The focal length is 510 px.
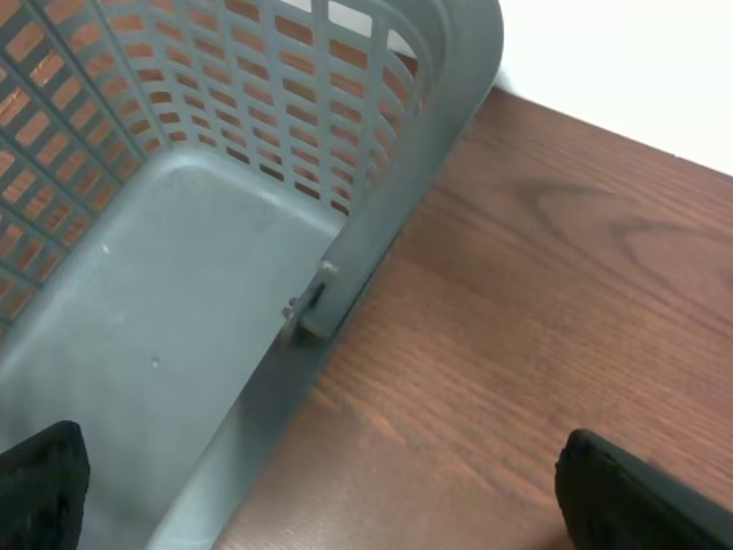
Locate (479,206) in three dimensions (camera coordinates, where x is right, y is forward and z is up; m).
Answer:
(0.104, 0.485, 0.064)

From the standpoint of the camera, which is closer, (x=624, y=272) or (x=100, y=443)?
(x=100, y=443)

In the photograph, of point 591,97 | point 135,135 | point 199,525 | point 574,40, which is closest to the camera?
point 199,525

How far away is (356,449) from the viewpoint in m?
0.408

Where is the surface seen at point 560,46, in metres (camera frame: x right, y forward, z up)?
(0.169, 0.462, 0.201)

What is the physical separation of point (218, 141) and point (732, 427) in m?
0.474

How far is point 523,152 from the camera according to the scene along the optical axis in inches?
19.90

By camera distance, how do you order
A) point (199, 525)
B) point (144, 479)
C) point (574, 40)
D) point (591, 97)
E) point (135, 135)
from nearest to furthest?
point (199, 525) < point (144, 479) < point (135, 135) < point (574, 40) < point (591, 97)

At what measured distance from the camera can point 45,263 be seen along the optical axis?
0.397 m

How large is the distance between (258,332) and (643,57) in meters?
0.391

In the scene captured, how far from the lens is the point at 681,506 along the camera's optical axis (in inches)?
2.78

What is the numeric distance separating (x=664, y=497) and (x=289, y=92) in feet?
1.001

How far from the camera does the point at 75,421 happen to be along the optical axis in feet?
1.298

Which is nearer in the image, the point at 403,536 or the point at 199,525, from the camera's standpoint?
the point at 199,525

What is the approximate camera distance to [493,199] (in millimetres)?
487

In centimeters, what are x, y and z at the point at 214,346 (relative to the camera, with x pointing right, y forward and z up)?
(-12.7, 41.8, -6.0)

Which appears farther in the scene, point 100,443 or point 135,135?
point 135,135

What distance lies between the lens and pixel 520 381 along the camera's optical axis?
1.409 feet

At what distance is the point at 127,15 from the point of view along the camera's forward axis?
0.332m

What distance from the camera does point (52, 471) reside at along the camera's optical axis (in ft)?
0.274

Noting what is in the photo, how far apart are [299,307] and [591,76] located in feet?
1.424

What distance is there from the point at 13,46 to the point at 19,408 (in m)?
0.276

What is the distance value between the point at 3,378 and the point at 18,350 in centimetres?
2.5
